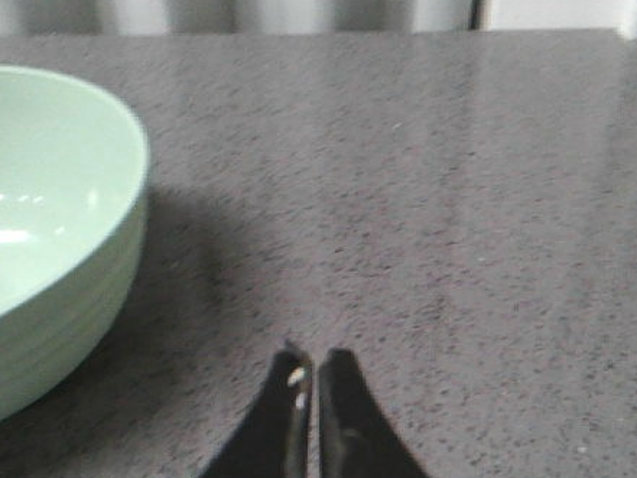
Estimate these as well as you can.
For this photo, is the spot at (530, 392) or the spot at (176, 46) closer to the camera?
the spot at (530, 392)
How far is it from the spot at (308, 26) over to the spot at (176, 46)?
4.5 in
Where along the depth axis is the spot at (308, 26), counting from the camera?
24.1 in
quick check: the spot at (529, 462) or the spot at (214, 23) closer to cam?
the spot at (529, 462)
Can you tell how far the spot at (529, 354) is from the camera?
13.0 in
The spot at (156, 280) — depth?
14.5 in
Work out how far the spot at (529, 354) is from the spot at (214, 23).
16.9 in
